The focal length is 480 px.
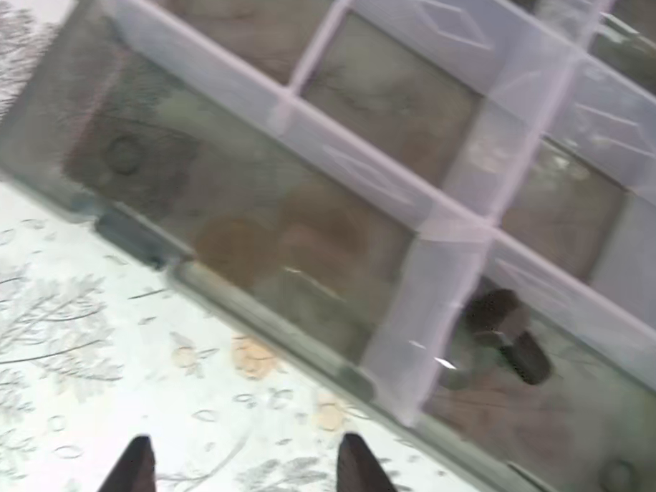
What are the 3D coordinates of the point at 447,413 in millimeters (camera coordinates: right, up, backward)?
(47, -64, -220)

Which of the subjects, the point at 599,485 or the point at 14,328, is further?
the point at 599,485

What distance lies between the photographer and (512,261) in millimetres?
176

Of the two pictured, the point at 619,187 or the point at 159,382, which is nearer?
the point at 159,382

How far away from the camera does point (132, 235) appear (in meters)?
0.150

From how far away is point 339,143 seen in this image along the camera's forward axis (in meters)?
0.160

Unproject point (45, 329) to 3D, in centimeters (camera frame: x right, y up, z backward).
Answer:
(-11.7, -3.2, -18.6)

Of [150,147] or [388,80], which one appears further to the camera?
[388,80]

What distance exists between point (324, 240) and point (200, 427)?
88 millimetres

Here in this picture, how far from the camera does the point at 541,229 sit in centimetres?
22.9

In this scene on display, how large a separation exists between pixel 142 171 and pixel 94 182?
0.021m

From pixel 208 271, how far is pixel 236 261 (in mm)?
13

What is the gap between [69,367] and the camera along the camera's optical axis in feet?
0.616

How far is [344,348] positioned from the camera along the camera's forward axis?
0.210 m

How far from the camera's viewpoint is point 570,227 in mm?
233

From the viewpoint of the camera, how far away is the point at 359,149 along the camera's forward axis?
15.3 centimetres

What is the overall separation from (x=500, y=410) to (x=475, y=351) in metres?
0.025
